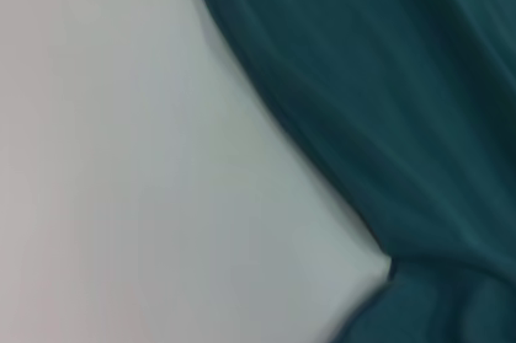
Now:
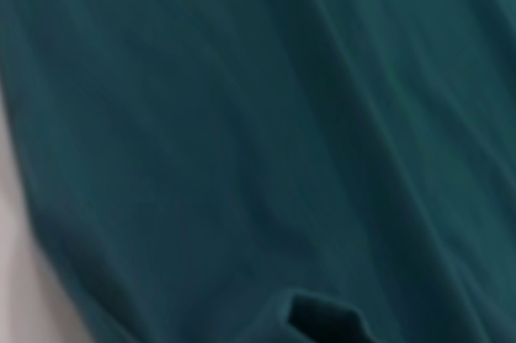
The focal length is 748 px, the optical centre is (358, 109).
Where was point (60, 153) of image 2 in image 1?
[216, 24]
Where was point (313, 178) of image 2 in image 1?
[419, 92]
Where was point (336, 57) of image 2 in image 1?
[430, 6]
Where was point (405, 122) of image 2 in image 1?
[491, 68]
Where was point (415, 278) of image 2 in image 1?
[512, 186]
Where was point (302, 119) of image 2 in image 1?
[405, 47]
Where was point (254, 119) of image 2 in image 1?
[366, 37]
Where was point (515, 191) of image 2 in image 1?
out of view
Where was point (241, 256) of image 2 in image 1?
[367, 135]
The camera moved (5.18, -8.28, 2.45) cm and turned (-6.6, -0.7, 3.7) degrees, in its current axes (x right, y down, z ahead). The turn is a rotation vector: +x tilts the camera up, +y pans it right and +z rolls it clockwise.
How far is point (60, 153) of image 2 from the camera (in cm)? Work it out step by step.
Same point in image 1: (216, 24)
Lens distortion: small
Corrected for the turn = (216, 24) rotated by (6.6, 0.7, -3.7) degrees = (215, -55)
Disparity in y = -55 − 153 = -208 px
Pixels from centre = -55 − 109 = -164 px
Depth = (focal length × move down − pixels from centre × move ahead) ÷ disparity = (748 × (-8.28) − (-164) × 2.45) ÷ (-208) = (-6193.44 − (-401.8)) ÷ (-208) = -5791.64 ÷ (-208) = 27.8 cm
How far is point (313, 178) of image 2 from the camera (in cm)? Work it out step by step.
Same point in image 1: (419, 92)
Lens distortion: small
Corrected for the turn = (419, 92) rotated by (6.6, 0.7, -3.7) degrees = (425, 1)
Disparity in y = 1 − 178 = -177 px
Pixels from centre = 1 − 109 = -108 px
Depth = (focal length × move down − pixels from centre × move ahead) ÷ disparity = (748 × (-8.28) − (-108) × 2.45) ÷ (-177) = (-6193.44 − (-264.6)) ÷ (-177) = -5928.84 ÷ (-177) = 33.5 cm
